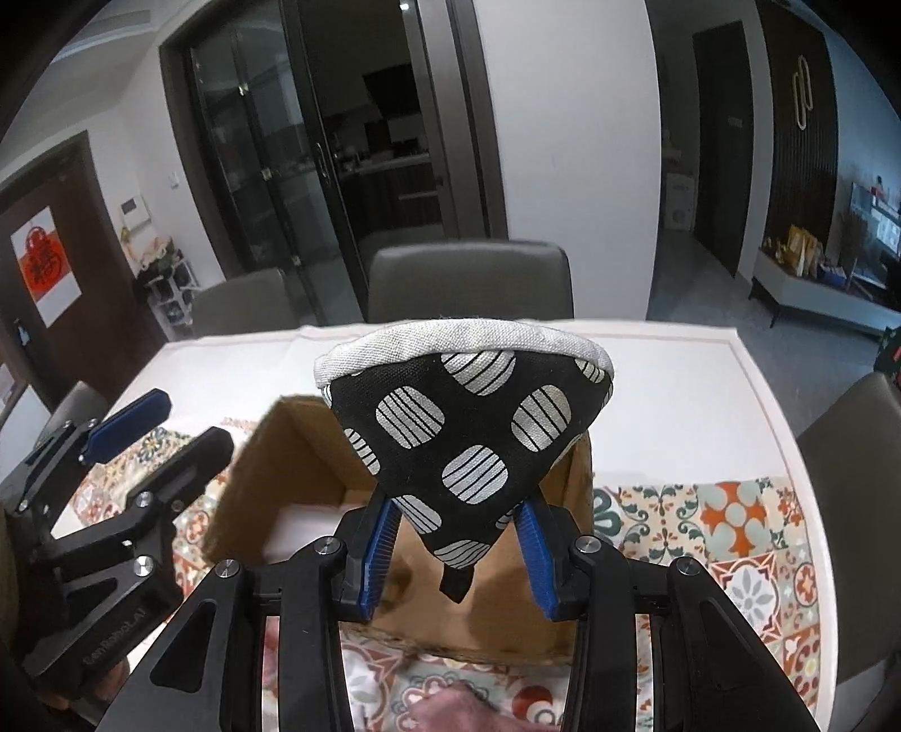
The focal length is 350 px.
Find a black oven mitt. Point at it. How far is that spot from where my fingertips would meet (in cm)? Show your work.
Where the fingertips would meet: at (458, 483), depth ≈ 12.9 cm
Black oven mitt: at (458, 413), depth ≈ 9.0 cm
Forward = object depth - fingertip depth = 9.0 - 12.9 = -3.9 cm
Right of the fingertips ≈ 0.0 cm
Down from the fingertips ≈ -3.0 cm
Straight-line distance = √(forward² + right² + down²) = √((-3.9)² + 0.0² + (-3.0)²) = 4.9 cm
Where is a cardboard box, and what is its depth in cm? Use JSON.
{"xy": [298, 458], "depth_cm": 27.6}
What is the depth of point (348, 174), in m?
2.812
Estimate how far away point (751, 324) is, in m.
1.513
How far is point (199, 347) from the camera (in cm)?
71.3
